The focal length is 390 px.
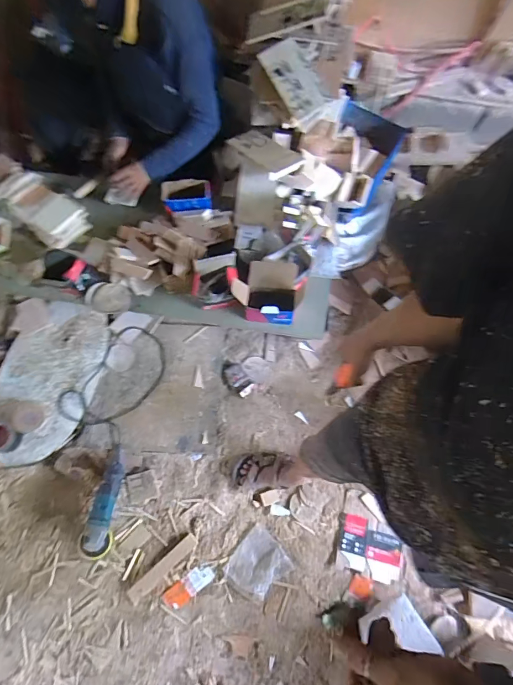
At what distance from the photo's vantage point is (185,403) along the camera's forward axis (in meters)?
1.397

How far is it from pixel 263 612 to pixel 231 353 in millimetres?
843

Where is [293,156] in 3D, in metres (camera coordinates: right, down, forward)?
(0.119, -0.592, 1.246)

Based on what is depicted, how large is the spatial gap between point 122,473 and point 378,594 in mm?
913

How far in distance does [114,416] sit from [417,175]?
5.121 ft

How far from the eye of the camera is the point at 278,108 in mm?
1308

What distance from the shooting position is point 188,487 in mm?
1321

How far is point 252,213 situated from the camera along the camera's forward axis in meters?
1.375

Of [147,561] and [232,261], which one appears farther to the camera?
[147,561]

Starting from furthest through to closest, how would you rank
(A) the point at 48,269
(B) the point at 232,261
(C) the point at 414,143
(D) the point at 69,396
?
(C) the point at 414,143 → (D) the point at 69,396 → (A) the point at 48,269 → (B) the point at 232,261

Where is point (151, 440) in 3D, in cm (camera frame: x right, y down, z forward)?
(-36.2, 33.9, 135.4)

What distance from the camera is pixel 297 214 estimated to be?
118.3 cm

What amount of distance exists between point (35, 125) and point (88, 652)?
1878 millimetres

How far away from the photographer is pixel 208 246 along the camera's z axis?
1.206m

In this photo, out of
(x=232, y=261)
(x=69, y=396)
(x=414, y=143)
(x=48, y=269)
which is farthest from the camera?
(x=414, y=143)

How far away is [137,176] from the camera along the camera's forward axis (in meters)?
1.288

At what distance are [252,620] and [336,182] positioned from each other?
1.440m

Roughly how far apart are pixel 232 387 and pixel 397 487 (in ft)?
3.157

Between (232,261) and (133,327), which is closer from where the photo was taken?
(232,261)

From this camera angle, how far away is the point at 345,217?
1.432m

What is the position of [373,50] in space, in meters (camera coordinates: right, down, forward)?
(0.461, -1.149, 1.543)

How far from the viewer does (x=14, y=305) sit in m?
1.540

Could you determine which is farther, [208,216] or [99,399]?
[99,399]
